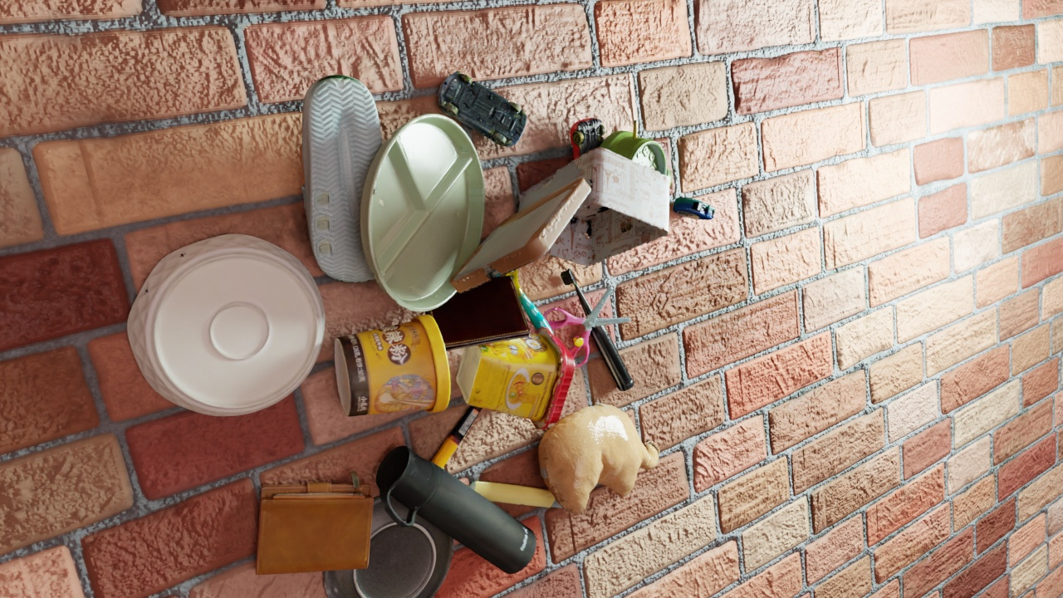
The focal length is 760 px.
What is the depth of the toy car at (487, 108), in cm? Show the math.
Edges: (440, 85), (522, 133)
True span: about 12.0 cm
Apparent span = sqrt((522 - 440)^2 + (133 - 85)^2) = 95 px
Distance = focal length * true span / apparent span = 760 * 12.0 / 95 = 96.0 cm
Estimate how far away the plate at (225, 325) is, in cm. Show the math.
Edges: (127, 325), (325, 325)
True span: about 21.7 cm
Apparent span = 325 - 127 = 198 px
Distance = focal length * true span / apparent span = 760 * 21.7 / 198 = 83.3 cm
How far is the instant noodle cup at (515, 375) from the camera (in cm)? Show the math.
Edges: (456, 380), (571, 380)
True span: about 14.9 cm
Apparent span = 571 - 456 = 115 px
Distance = focal length * true span / apparent span = 760 * 14.9 / 115 = 98.5 cm
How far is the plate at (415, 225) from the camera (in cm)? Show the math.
Edges: (426, 114), (417, 312)
True span: about 23.2 cm
Apparent span = sqrt((426 - 417)^2 + (312 - 114)^2) = 198 px
Distance = focal length * true span / apparent span = 760 * 23.2 / 198 = 89.1 cm
